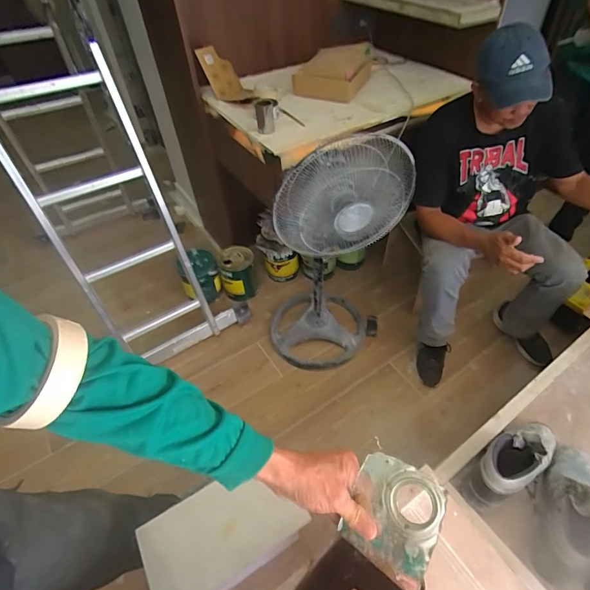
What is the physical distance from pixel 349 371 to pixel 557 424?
0.71m

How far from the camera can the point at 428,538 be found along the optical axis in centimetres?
37.5

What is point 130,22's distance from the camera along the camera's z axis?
166.5 cm

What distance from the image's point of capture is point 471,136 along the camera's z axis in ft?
3.92

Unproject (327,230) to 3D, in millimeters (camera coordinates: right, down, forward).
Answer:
(104, -200, 1161)

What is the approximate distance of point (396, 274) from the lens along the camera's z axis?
6.119 feet

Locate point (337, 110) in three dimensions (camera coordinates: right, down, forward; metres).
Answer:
(0.147, -0.625, 1.271)

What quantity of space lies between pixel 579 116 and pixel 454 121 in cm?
59.3

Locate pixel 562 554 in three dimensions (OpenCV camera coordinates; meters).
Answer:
(0.508, 0.491, 0.677)

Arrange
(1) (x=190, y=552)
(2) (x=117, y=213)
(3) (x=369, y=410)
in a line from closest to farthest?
1. (1) (x=190, y=552)
2. (3) (x=369, y=410)
3. (2) (x=117, y=213)

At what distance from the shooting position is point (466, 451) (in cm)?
85.8

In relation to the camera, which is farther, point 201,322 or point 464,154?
point 201,322

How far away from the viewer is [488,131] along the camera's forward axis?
1150mm

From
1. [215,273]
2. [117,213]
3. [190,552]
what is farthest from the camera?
[117,213]

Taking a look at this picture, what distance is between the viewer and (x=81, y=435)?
0.36 meters

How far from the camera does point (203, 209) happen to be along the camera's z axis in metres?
2.07

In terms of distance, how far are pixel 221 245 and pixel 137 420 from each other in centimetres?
184.4

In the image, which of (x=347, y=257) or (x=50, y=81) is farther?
(x=347, y=257)

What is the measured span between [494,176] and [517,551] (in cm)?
108.8

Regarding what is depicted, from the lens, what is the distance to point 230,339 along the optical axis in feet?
5.45

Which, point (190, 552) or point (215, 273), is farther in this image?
point (215, 273)

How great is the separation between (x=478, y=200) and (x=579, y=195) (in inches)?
12.83

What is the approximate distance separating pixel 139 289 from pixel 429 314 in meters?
1.38
